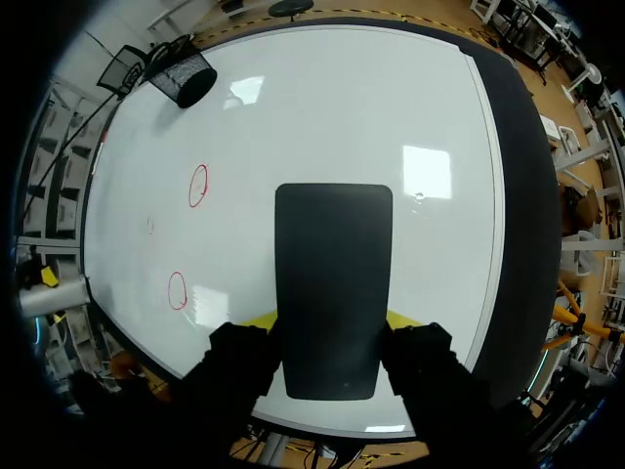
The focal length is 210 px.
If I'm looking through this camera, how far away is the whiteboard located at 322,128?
18.9 centimeters
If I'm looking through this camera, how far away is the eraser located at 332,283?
8.3 centimeters
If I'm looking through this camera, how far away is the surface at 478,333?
15.9 centimeters
